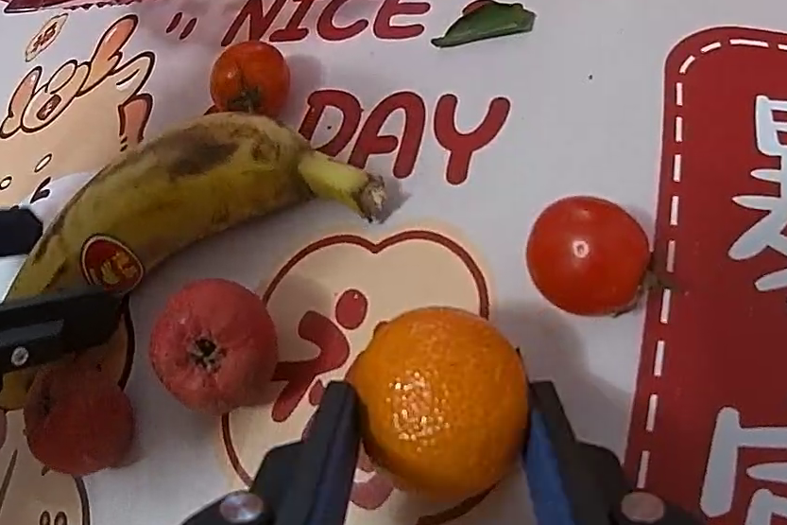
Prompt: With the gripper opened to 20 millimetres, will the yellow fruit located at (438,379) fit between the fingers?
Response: No

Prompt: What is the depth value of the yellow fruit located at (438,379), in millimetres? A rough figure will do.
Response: 108

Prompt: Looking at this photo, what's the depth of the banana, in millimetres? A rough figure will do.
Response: 154

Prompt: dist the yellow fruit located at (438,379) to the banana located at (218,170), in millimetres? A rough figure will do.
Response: 91

